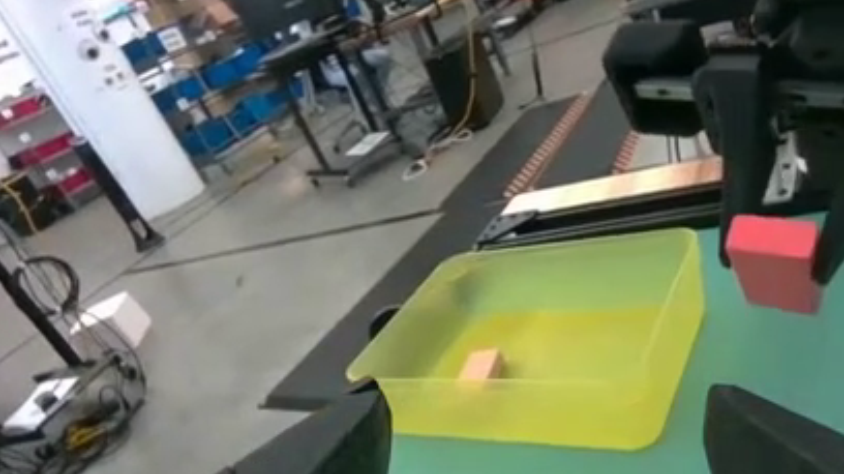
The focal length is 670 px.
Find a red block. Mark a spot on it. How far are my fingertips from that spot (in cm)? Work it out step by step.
Where the fingertips would meet: pixel (552, 411), depth ≈ 11.0 cm
Red block: pixel (770, 243), depth ≈ 24.2 cm
Ahead = object depth - fingertip depth = 24.2 - 11.0 = 13.2 cm
Right of the fingertips ≈ 9.1 cm
Down from the fingertips ≈ -3.7 cm
Distance = √(ahead² + right² + down²) = √(13.2² + 9.1² + (-3.7)²) = 16.5 cm
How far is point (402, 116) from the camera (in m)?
4.839
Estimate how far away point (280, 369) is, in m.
2.724
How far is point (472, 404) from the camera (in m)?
0.495
